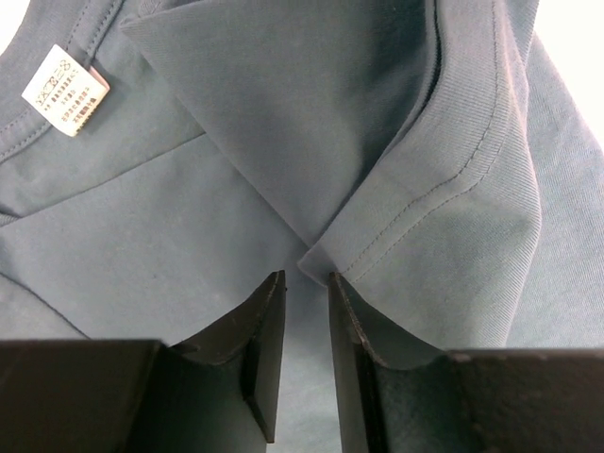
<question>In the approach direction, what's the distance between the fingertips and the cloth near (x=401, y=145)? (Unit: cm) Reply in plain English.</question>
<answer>Close to 2.4 cm.</answer>
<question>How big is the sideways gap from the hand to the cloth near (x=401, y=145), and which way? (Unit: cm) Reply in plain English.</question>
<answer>3.3 cm right or so.</answer>
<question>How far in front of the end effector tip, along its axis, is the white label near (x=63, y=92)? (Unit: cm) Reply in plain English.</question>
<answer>Around 4.1 cm forward.</answer>
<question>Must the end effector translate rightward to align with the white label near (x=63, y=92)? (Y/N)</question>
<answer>N</answer>
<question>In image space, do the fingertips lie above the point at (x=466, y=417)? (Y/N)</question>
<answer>Y.</answer>
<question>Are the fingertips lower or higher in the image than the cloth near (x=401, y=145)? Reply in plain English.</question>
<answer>In the image, the fingertips appear lower than the cloth near (x=401, y=145).</answer>
